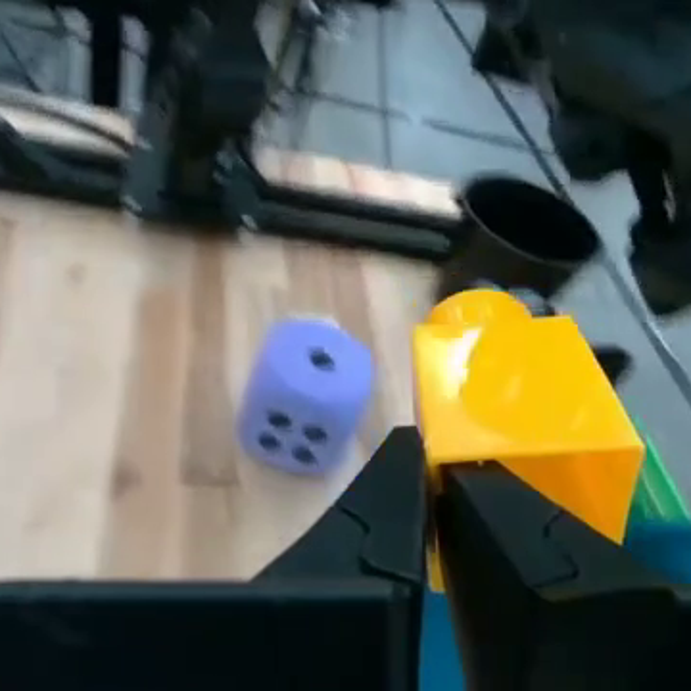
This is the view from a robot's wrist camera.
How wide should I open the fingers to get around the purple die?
0.075 m
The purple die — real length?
0.106 m
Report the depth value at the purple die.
0.396 m
